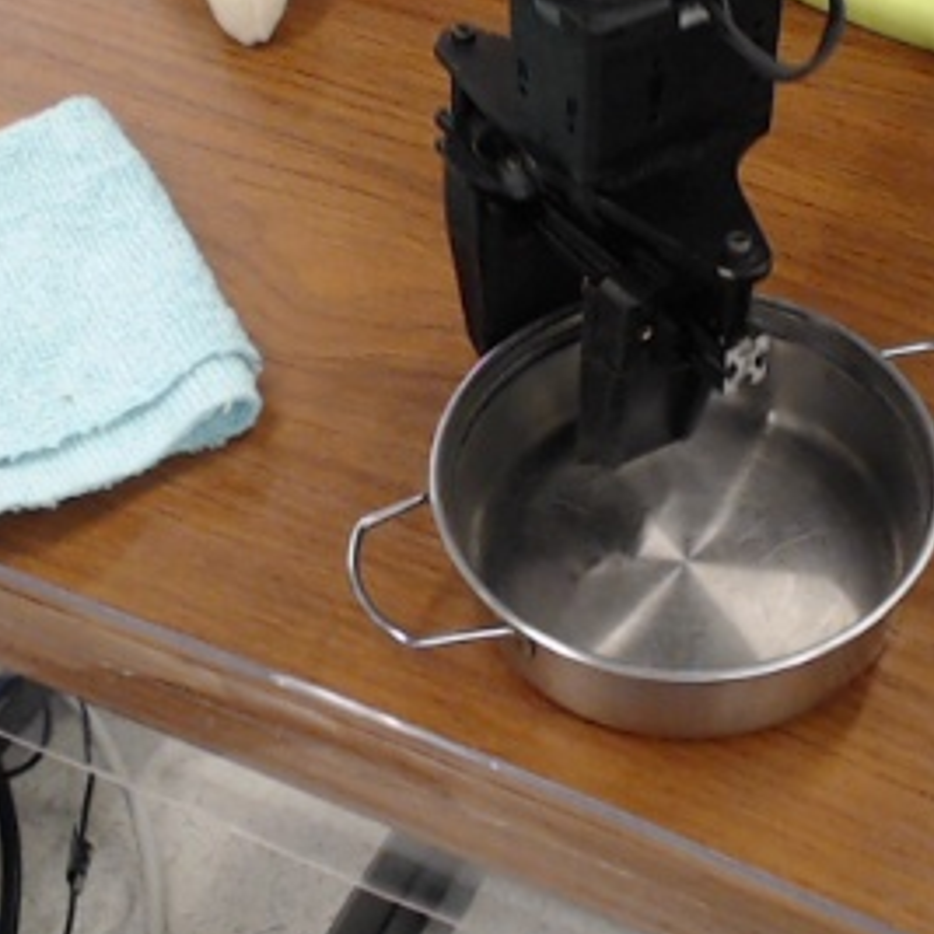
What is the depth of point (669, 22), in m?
0.393
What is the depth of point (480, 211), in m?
0.438
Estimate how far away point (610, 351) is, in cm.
40.9
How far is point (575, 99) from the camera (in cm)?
39.5
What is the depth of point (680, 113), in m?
0.407
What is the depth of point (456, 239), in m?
0.449
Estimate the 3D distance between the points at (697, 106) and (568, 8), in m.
0.037
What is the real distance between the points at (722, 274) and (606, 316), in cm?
3.1
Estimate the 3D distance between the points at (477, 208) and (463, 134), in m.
0.016
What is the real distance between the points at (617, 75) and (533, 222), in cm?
5.6
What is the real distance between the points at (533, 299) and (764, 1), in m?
0.092
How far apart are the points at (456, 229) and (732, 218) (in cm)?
7.7
